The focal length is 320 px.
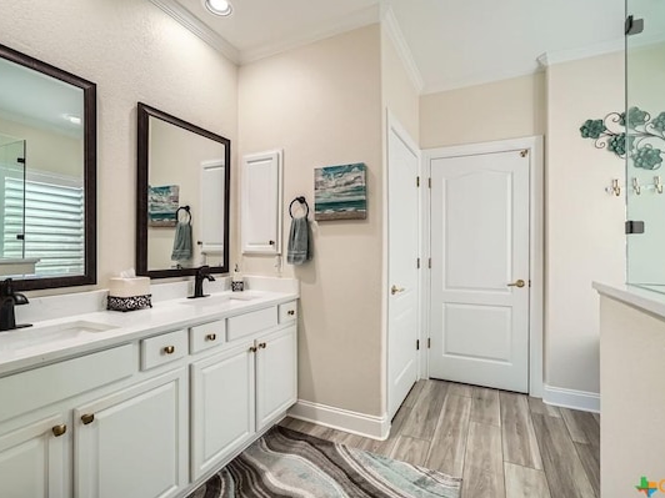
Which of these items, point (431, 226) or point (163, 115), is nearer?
point (163, 115)

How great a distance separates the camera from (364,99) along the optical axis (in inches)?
80.9

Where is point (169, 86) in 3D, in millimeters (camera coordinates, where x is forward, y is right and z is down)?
(2026, -1023, -1026)

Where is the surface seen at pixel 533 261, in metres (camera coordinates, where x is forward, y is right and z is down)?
(2.59, 1.68, 0.10)

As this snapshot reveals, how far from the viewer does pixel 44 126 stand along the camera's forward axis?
4.90 feet

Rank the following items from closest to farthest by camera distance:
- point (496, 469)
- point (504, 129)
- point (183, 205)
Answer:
point (496, 469) → point (183, 205) → point (504, 129)

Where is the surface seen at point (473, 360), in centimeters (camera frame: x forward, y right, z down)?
(282, 127, 100)

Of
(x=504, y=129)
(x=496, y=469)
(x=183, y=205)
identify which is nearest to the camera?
(x=496, y=469)

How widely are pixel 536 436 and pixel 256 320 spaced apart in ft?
6.43

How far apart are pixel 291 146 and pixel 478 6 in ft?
4.86

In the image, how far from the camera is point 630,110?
4.75 feet

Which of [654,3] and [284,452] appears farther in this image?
[284,452]

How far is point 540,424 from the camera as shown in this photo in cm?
217

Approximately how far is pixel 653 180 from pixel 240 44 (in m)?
2.64

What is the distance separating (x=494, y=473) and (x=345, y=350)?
105 centimetres

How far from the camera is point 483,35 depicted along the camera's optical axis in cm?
223

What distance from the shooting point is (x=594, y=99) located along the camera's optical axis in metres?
2.35

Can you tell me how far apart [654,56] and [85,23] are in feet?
8.93

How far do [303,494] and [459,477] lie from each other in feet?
2.71

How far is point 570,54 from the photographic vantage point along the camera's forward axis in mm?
2381

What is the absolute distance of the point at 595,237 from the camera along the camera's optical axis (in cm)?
235

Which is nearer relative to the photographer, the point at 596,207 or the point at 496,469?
the point at 496,469

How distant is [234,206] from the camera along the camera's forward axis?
2511 mm
